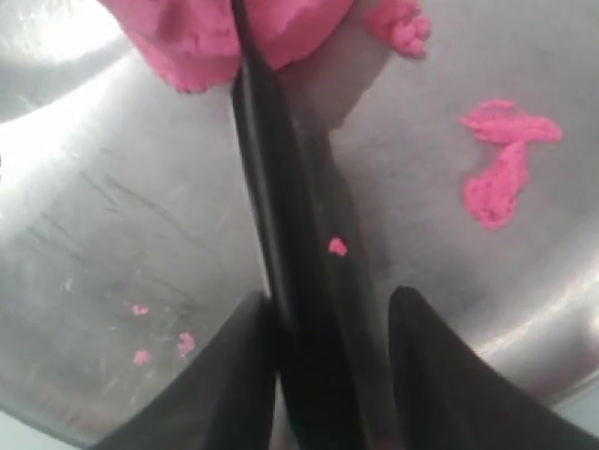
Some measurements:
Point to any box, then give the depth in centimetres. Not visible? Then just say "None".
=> None
How far off is the spot at pixel column 181, row 1 from whoever took this picture?
=> 10.0 centimetres
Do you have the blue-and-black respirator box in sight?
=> No
Find any dough. Give the pixel, then the depth in centimetres. Not visible? Then just say "None".
=> column 188, row 30, 10.2 centimetres
